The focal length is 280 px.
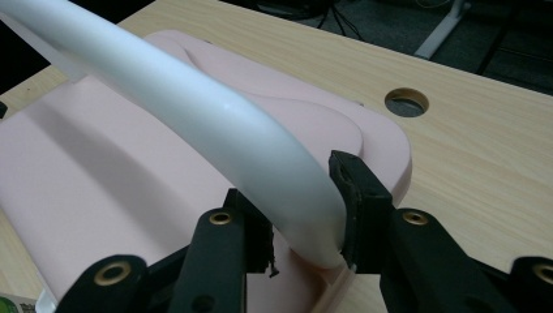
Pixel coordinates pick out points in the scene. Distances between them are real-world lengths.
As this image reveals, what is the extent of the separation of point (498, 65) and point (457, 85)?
1.159 m

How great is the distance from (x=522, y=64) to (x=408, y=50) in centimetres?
44.6

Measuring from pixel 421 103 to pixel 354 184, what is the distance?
31.4cm

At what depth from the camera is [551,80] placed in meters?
1.110

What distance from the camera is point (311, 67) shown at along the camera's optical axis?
39.6cm

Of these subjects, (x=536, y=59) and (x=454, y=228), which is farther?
(x=536, y=59)

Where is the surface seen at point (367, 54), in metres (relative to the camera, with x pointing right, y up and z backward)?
(0.128, 0.143, -0.396)

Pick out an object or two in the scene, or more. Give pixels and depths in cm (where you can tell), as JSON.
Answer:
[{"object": "pink box", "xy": [90, 189]}, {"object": "pale wood table", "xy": [494, 150], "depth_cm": 28.2}]

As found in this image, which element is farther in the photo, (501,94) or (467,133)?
(501,94)

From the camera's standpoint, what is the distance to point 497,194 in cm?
25.6

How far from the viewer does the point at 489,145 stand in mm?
286

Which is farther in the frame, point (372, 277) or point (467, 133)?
point (467, 133)

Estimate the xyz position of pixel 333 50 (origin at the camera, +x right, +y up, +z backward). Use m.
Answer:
(0.083, 0.154, -0.411)

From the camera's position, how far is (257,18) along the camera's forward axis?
0.489 m

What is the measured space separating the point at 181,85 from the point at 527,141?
34.9cm

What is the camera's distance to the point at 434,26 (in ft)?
4.599

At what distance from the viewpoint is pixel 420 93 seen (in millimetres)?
341

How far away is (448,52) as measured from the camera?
128.2cm
